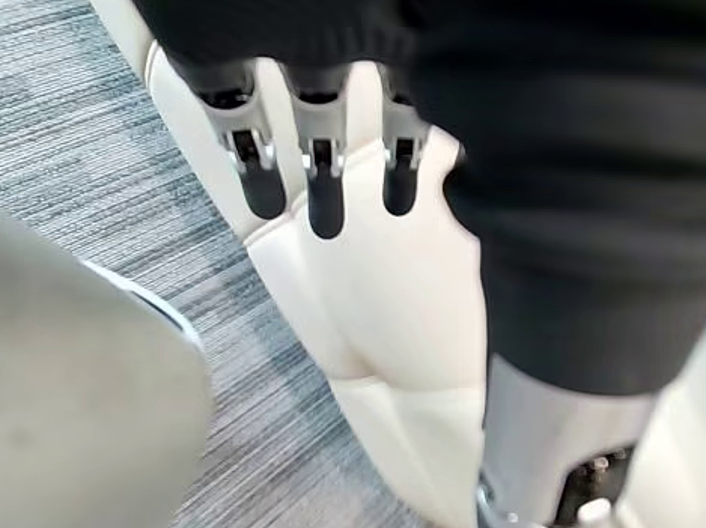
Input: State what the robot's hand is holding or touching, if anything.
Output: The hand isn't clearly holding anything; its fingers are over a cream padded surface.
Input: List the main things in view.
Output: robot hand, cream padded surface, patterned carpet, smooth grey-beige object
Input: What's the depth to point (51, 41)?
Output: Approximately 59.2 cm.
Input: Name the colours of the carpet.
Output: grey and blue-grey
